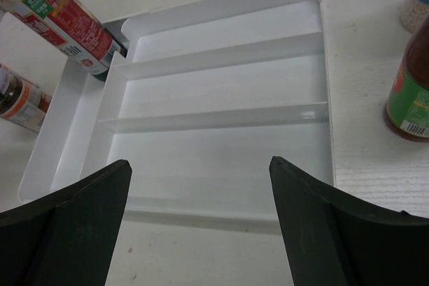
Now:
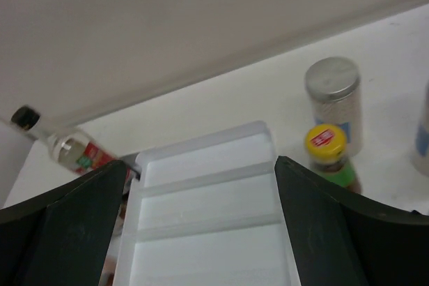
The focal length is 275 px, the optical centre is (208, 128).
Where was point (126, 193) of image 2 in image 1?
[106, 70]
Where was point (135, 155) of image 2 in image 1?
[121, 22]
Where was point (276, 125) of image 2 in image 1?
out of view
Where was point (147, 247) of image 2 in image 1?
[129, 141]
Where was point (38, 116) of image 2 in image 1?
out of view
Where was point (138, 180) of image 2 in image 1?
[123, 56]
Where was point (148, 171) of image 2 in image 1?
[139, 48]
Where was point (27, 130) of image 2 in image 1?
out of view
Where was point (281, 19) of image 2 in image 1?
out of view
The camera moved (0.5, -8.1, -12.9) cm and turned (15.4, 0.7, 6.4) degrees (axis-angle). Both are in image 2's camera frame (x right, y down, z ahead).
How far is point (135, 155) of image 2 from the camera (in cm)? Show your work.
Match in image 1: (121, 22)
Lens distortion: small
With the camera's turn undone = (121, 22) rotated by (-15.4, -0.7, -6.4) degrees = (116, 110)
Parallax in y = 110 - 155 = -45 px
Pixels from centre = 110 - 128 = -18 px
Depth = (focal length * move down - pixels from centre * move ahead) / parallax = (275 * (-8.1) - (-18) * (-12.9)) / (-45) = (-2227.5 - 232.2) / (-45) = -2459.7 / (-45) = 54.7 cm
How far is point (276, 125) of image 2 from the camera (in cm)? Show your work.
Match in image 1: out of view, so can't triangulate
Depth ~ 48.8 cm
